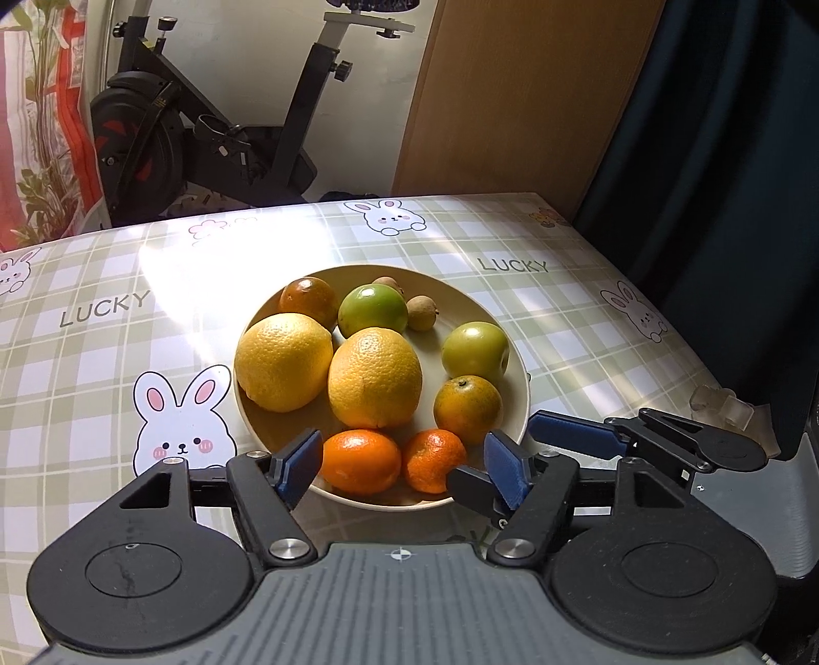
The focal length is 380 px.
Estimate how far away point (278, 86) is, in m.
0.975
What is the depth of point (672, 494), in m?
0.069
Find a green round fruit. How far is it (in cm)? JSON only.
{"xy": [371, 306], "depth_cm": 24.6}
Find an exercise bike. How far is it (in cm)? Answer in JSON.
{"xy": [160, 137], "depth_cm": 78.1}
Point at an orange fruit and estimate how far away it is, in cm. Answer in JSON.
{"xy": [433, 453], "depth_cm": 19.9}
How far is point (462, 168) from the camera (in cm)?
55.4
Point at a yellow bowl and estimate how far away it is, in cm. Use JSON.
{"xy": [268, 428], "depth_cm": 20.7}
